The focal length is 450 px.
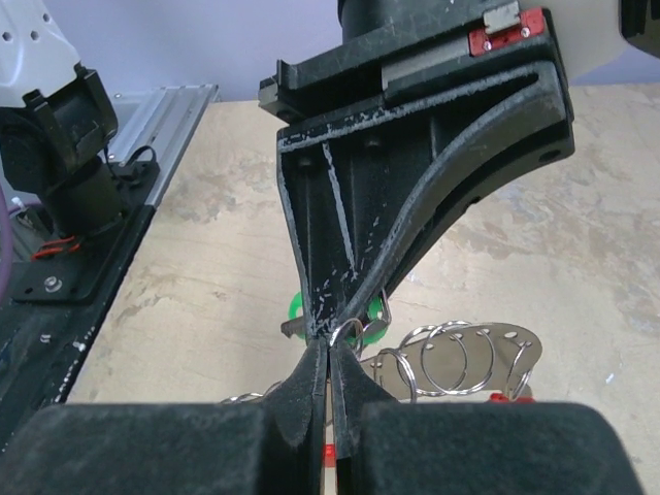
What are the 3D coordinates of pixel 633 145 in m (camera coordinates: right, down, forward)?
(0.332, -0.111, 0.483)

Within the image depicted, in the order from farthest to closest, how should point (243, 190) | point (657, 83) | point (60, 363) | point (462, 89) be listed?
point (657, 83)
point (243, 190)
point (60, 363)
point (462, 89)

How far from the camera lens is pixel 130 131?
576 millimetres

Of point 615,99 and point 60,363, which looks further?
point 615,99

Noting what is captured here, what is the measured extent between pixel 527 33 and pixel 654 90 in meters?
0.590

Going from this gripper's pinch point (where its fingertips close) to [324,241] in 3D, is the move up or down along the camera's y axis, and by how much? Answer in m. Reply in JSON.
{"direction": "up", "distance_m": 0.040}

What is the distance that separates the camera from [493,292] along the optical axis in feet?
1.172

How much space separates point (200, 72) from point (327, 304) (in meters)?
0.570

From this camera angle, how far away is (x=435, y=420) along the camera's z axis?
3.3cm

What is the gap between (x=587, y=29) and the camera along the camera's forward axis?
5.04 inches

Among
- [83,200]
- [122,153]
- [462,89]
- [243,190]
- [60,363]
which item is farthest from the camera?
[122,153]

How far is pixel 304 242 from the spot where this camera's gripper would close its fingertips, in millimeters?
51

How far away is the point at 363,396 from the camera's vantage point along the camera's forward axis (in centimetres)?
9.0

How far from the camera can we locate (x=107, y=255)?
40.6 centimetres

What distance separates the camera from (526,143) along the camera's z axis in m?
0.151

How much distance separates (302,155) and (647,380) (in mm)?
283

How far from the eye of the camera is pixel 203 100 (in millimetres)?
629

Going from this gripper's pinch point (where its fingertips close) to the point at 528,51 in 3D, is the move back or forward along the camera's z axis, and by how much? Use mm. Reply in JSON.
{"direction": "back", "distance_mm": 24}

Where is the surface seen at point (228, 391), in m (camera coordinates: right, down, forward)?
(-0.072, 0.101, 0.314)

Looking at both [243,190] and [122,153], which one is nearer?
[243,190]

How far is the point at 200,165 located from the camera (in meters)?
0.520

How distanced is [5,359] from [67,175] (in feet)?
0.493

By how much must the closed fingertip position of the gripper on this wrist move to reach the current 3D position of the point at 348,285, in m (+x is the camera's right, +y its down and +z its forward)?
(0.007, -0.024, 0.022)

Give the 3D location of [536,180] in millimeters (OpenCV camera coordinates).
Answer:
(210, -68, 452)

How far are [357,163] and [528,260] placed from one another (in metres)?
0.267

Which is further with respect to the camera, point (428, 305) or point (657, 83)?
point (657, 83)

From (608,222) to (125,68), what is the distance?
638 mm
